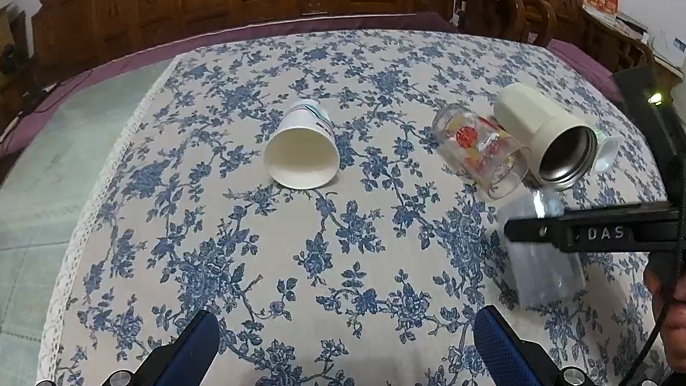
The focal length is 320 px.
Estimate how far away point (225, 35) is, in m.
1.001
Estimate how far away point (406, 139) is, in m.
0.368
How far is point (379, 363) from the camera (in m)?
0.208
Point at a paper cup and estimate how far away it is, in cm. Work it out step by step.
Pixel: (300, 153)
Edge pixels: (265, 153), (334, 138)
Apparent size = sqrt((334 - 265)^2 + (153 - 138)^2) = 71 px
True size ≈ 6.6 cm
Depth = focal length * true size / apparent size = 320 * 6.6 / 71 = 29.7 cm
